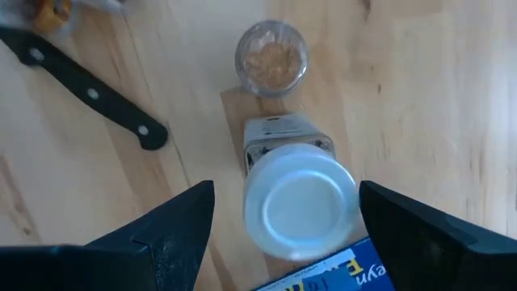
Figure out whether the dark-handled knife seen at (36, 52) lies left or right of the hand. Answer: Hmm, left.
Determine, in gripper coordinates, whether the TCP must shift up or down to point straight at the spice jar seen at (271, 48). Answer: It's up in the gripper's frame.
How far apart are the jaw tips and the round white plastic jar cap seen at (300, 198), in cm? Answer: 1.4 centimetres away.
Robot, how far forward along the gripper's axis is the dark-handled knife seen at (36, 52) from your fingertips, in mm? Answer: Close to 80 millimetres.
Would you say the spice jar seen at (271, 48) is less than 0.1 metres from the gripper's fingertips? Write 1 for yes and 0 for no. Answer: 1
